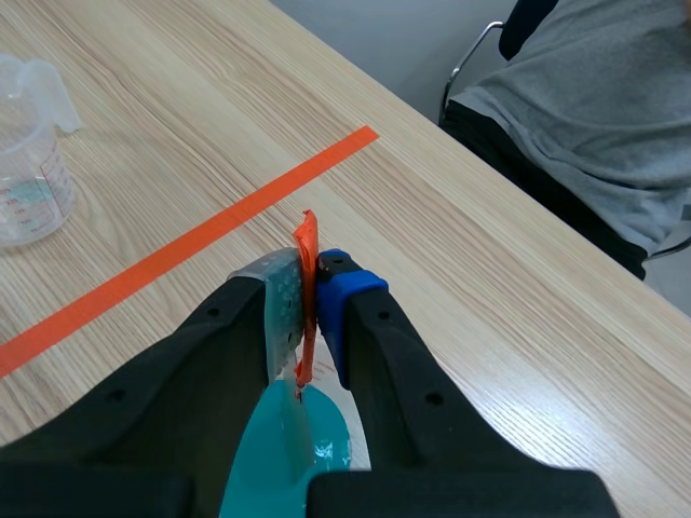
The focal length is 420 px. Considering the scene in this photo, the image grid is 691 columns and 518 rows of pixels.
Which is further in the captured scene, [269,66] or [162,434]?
[269,66]

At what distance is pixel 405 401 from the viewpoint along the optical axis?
65 millimetres

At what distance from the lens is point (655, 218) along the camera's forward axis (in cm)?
63.1

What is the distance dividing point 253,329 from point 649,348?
37.6cm

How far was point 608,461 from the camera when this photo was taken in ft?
0.965

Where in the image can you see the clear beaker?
[27,163]

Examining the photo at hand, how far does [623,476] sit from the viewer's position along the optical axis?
0.290m

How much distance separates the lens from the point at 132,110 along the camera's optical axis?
0.385 m

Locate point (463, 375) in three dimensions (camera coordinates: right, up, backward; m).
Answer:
(0.082, -0.087, -0.309)

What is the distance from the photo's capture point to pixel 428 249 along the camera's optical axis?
14.22 inches

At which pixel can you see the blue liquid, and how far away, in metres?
[324,434], 0.243 metres

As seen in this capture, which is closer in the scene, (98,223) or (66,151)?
(98,223)

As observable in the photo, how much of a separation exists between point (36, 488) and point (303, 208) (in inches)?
12.79

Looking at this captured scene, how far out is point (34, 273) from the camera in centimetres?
29.3

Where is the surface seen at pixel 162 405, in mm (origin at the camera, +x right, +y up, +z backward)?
(-29, -23, -65)

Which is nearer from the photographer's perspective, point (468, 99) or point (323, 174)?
point (323, 174)

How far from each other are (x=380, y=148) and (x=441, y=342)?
19.9 centimetres

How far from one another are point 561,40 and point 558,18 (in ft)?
0.138

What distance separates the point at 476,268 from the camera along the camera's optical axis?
0.360 m
